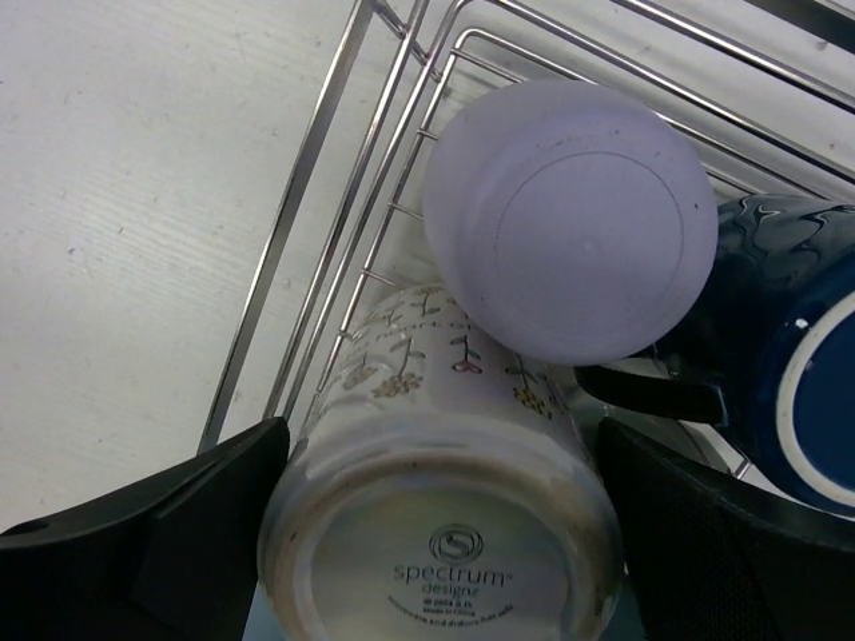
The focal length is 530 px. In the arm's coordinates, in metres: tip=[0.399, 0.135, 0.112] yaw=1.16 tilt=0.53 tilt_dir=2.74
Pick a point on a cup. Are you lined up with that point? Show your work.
Cup: at (441, 508)
Where the gripper would land: (433, 391)
Gap right in the picture ≈ 0.002 m
Gap up in the picture ≈ 0.004 m
Picture right, in the arm's axes = (cos(yaw), sin(yaw)) = (cos(1.16), sin(1.16)) = (0.399, 0.917)
Picture up, in the arm's axes = (-sin(yaw), cos(yaw)) = (-0.917, 0.399)
Move = gap right × picture right + gap up × picture up = 0.002 × (0.399, 0.917) + 0.004 × (-0.917, 0.399) = (-0.003, 0.003) m
Target = tip + move = (0.399, 0.135) + (-0.003, 0.003) = (0.396, 0.138) m
Distance to move = √((-0.003)² + 0.003²) = 0.004 m
Lined up (within 0.02 m)? 0.004 < 0.02, so yes
